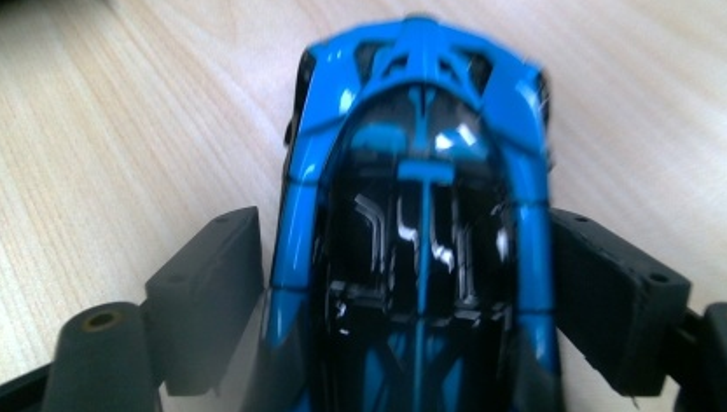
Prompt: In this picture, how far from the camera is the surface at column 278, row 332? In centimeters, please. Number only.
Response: 6.9

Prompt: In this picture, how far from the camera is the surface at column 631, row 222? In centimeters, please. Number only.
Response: 11.3

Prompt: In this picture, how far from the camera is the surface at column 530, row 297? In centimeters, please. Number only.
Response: 7.1

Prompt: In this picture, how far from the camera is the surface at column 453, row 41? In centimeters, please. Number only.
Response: 8.5

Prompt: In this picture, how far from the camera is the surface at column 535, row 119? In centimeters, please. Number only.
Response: 8.0

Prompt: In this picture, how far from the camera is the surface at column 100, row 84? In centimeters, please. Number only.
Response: 12.6

